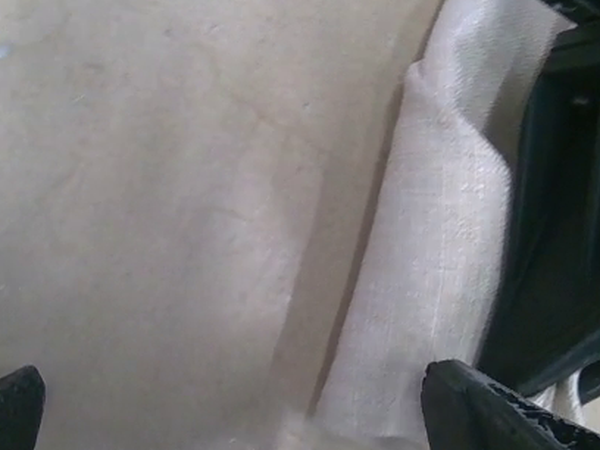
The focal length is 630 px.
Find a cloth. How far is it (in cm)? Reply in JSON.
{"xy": [428, 277], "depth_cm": 16.0}
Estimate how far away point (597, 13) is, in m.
0.13
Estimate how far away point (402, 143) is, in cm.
17.0
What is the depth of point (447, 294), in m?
0.16
